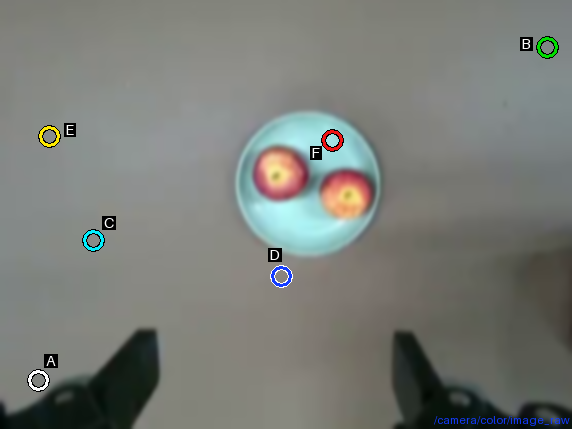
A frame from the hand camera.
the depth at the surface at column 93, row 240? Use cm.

approx. 62.5 cm

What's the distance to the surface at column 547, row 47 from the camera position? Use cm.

approx. 52.8 cm

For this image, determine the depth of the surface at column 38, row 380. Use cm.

approx. 66.8 cm

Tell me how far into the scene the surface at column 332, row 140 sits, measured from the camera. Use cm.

approx. 56.2 cm

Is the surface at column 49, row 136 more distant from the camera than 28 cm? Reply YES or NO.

YES

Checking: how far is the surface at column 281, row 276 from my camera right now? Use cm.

approx. 60.8 cm

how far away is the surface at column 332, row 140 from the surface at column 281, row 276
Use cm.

approx. 21.6 cm

